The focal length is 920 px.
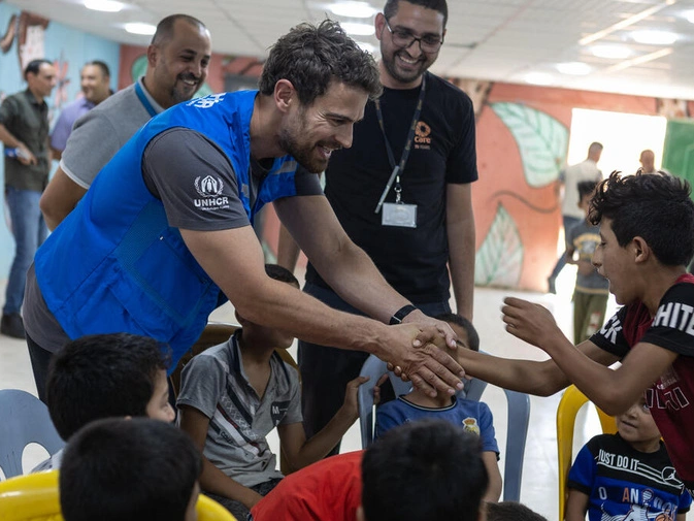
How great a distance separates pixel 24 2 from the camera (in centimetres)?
830

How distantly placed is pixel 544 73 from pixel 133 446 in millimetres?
10417

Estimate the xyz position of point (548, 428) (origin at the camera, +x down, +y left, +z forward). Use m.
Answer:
(0.93, -1.11, 5.08)

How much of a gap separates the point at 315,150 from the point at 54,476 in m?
0.93

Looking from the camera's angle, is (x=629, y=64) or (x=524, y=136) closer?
(x=629, y=64)

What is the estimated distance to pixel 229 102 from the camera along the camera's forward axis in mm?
2058

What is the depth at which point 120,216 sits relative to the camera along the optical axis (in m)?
1.97

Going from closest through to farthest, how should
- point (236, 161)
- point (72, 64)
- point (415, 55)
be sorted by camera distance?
point (236, 161) < point (415, 55) < point (72, 64)

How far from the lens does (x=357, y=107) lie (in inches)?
81.1

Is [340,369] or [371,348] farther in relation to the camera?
[340,369]

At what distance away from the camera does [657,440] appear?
105 inches

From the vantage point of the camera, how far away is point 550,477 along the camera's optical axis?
421 cm

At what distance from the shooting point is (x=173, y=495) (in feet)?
4.10

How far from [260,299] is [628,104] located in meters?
11.5

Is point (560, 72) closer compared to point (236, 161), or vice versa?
point (236, 161)

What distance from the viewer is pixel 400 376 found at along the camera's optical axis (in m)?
2.36

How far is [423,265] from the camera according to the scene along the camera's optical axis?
2.98m

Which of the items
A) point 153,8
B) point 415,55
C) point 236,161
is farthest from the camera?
point 153,8

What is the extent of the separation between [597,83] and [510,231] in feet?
7.40

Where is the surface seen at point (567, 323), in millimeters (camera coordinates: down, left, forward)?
(635, -2228, 9311)

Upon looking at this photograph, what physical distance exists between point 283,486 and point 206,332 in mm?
1211

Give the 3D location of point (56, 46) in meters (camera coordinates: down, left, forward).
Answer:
(-2.30, 3.13, 9.84)

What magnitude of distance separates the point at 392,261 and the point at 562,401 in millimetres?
681
